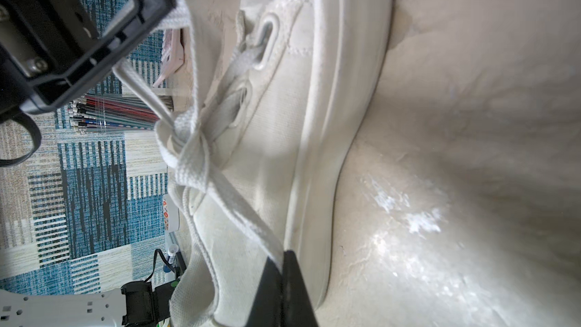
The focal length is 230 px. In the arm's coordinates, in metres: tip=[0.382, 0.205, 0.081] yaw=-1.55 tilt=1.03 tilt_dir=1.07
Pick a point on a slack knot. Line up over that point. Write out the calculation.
Slack knot: at (187, 141)
Where the gripper would land: (370, 229)
Offset right in the image ≈ -0.034 m
Offset up in the image ≈ 0.048 m
Image right, in the arm's axes = (cos(yaw), sin(yaw)) = (cos(-1.55), sin(-1.55)) = (0.021, -1.000)
Image up, in the arm's axes = (-sin(yaw), cos(yaw)) = (1.000, 0.021)
Move = offset right × image right + offset up × image up = -0.034 × (0.021, -1.000) + 0.048 × (1.000, 0.021) = (0.047, 0.035) m
Goal = tip + move = (0.382, 0.205) + (0.047, 0.035) = (0.429, 0.240) m
Distance to move = √(0.047² + 0.035²) = 0.059 m
Lined up before moving (within 0.02 m)? 0.059 ≥ 0.02, so no
